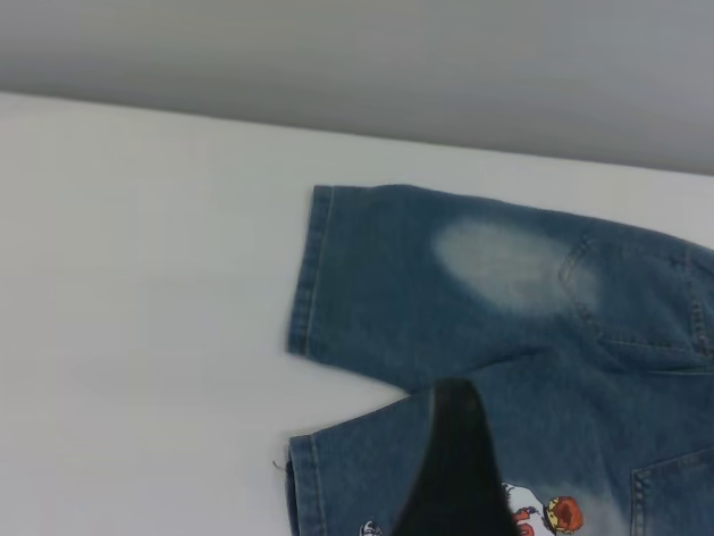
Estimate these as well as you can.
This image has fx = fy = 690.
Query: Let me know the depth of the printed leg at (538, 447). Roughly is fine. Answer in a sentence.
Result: From the lens, the printed leg at (538, 447) is about 21 inches away.
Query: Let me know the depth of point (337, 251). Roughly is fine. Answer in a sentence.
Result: From the lens, point (337, 251) is about 24 inches away.
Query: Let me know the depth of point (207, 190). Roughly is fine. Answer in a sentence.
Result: From the lens, point (207, 190) is about 25 inches away.
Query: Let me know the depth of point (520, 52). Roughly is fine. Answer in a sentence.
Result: From the lens, point (520, 52) is about 28 inches away.
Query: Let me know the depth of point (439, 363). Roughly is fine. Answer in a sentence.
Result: From the lens, point (439, 363) is about 22 inches away.
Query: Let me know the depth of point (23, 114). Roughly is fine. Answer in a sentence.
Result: From the lens, point (23, 114) is about 26 inches away.
